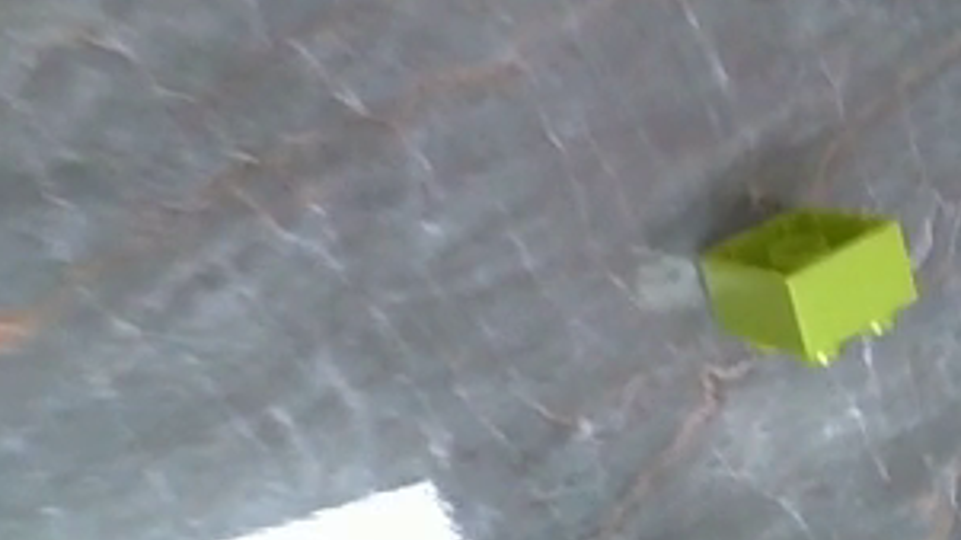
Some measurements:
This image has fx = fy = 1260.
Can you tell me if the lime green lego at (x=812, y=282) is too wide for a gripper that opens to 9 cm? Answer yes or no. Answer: no
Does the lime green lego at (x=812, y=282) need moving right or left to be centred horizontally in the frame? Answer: left
